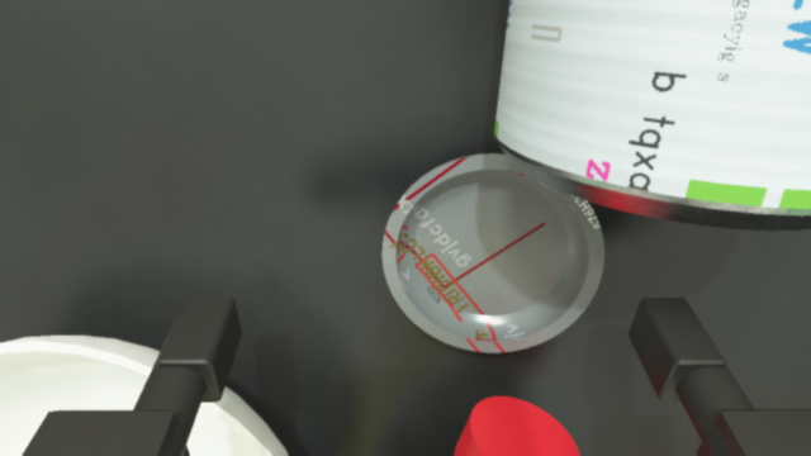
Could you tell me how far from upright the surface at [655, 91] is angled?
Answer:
68°
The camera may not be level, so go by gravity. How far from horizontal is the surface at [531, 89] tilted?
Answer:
62°
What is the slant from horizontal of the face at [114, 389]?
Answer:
0°
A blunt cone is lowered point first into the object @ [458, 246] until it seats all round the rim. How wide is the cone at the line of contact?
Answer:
51 millimetres
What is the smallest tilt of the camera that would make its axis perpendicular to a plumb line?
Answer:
66°
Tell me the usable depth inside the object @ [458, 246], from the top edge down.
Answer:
7 millimetres
